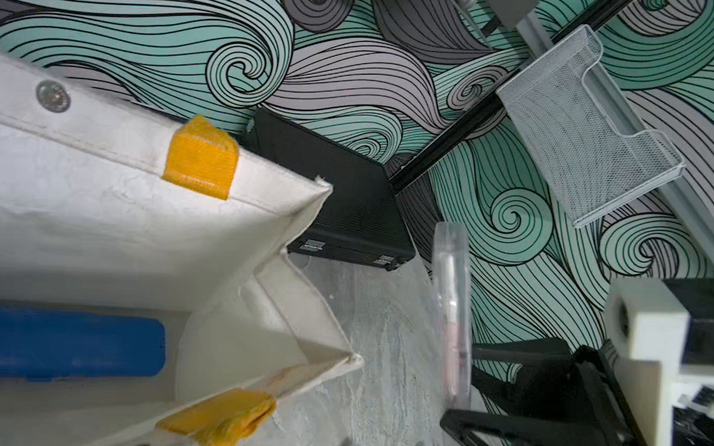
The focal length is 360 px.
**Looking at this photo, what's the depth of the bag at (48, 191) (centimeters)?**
Depth: 17.2 centimeters.

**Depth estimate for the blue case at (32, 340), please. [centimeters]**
Approximately 24.0 centimeters.

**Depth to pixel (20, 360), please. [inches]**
About 9.0 inches from the camera.

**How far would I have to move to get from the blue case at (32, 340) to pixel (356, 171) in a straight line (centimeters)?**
About 49.4 centimeters, straight-line.

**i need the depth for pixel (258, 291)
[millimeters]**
209 millimeters, roughly.

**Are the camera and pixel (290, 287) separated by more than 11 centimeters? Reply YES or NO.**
YES

